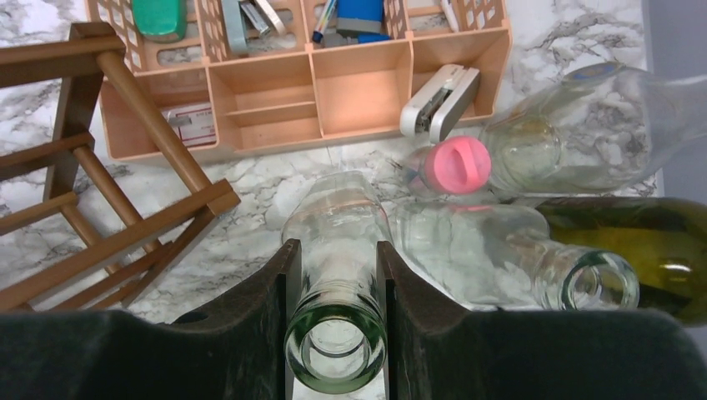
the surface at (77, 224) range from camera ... 0.337 m
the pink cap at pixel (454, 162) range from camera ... 0.249 m
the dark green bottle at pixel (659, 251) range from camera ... 0.188 m
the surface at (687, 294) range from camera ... 0.185 m
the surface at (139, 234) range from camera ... 0.173 m
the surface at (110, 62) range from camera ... 0.202 m
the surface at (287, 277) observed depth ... 0.108 m
